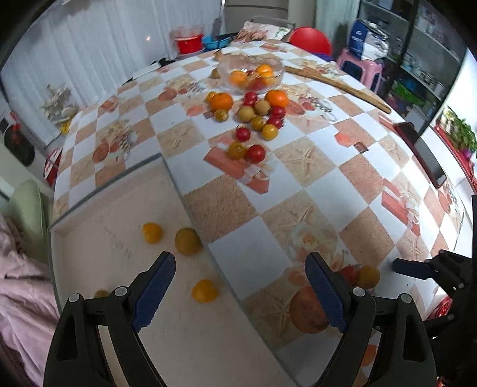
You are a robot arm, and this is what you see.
Question: The red cherry tomato seen at (x=255, y=153) width? Roughly is fine. Reply in plain English.
Answer: About 22 mm.

Question: Camera distance of the small fruit seen at (x=204, y=292)? Roughly is fine. Reply in plain English.
Answer: Roughly 147 mm from the viewpoint.

